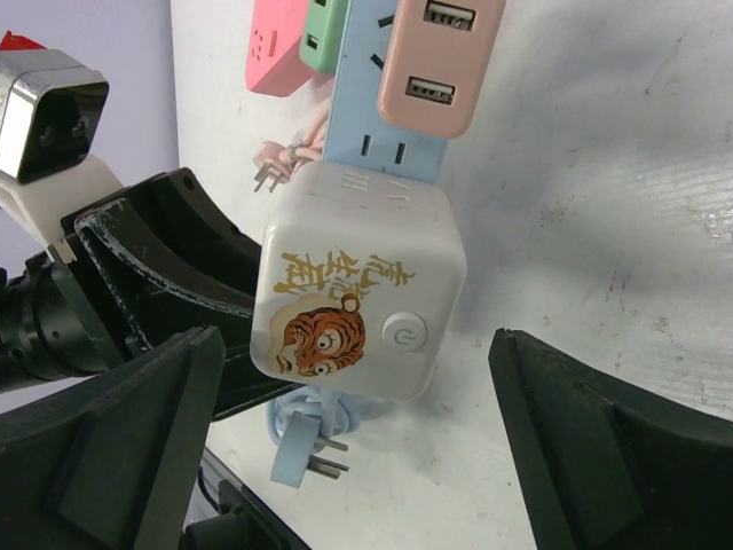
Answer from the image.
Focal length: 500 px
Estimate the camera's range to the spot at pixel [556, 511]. about 102 mm
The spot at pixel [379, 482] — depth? about 327 mm
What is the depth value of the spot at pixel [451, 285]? about 135 mm
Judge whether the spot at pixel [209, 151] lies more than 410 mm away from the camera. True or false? true
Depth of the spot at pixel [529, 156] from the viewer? about 217 mm
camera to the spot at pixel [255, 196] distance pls about 498 mm
